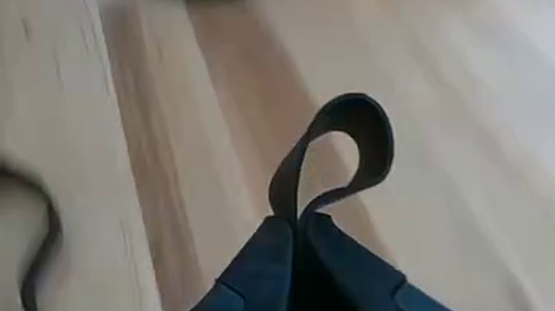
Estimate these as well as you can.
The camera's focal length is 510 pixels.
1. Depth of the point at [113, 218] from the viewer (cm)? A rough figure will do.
approximately 20 centimeters
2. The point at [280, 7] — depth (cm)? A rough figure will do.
approximately 28 centimeters
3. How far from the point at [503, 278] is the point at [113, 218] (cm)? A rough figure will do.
approximately 15 centimeters
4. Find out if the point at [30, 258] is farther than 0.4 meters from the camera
no
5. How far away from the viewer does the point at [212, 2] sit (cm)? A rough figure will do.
approximately 27 centimeters
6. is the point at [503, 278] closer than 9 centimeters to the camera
no
